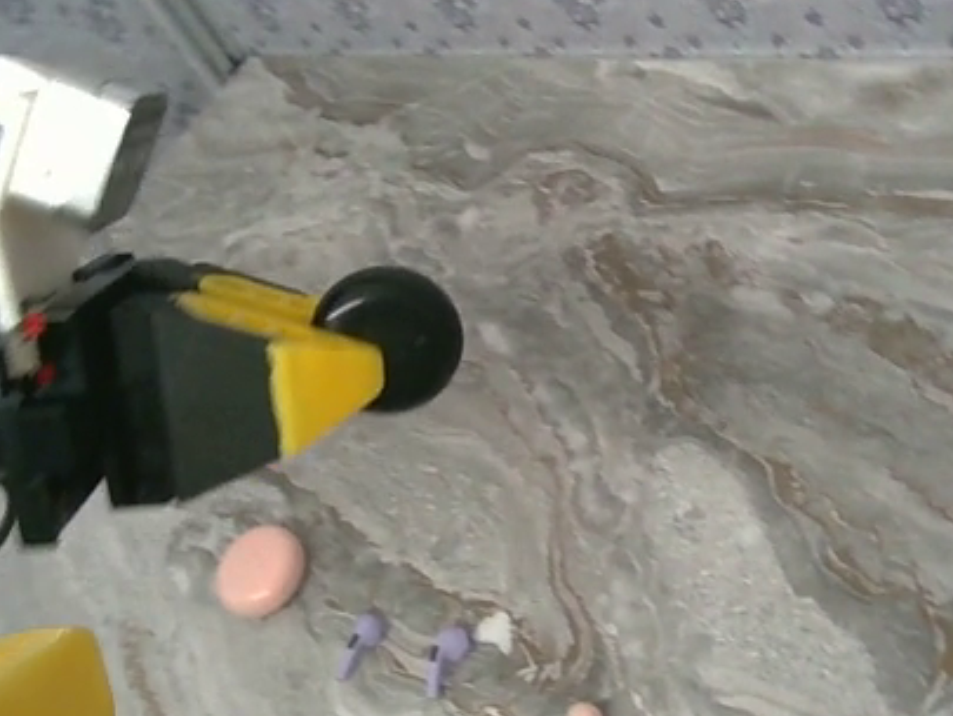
Using only one horizontal arrow key, which one, left or right, walks a crosshair from the lilac earbud seen at 455,644 onto the pink disc? Answer in JSON.
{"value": "left"}
In photo terms, if a rope tied to the pink disc is pulled rightwards, does the pink disc move toward the centre or away from the centre? Answer in JSON.
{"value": "toward the centre"}
